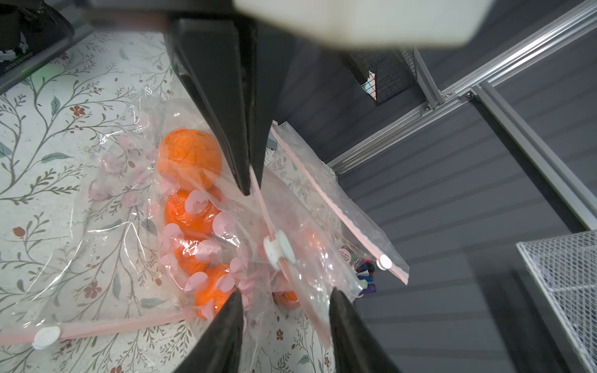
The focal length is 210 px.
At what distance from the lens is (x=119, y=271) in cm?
26.2

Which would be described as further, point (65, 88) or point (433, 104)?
point (433, 104)

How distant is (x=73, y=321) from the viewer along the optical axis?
22.0 cm

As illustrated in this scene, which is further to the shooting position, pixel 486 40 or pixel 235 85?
pixel 486 40

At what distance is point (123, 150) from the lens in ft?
1.049

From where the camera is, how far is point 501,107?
0.490 meters

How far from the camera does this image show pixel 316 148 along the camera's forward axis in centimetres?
78.8

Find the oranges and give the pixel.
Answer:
(188,158)

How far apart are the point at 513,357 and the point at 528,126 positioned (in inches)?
16.30

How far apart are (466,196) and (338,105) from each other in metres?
0.400

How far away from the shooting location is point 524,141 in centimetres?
42.9

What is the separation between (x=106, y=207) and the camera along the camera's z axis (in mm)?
278

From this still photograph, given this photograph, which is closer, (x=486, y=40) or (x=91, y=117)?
(x=91, y=117)

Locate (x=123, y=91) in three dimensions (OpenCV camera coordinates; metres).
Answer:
(-0.283, -0.147, 0.357)

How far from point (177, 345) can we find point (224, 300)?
146mm

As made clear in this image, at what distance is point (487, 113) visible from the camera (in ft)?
1.735

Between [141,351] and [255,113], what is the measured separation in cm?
30.5

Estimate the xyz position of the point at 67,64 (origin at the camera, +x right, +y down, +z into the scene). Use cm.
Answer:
(-33.5, -16.6, 31.4)
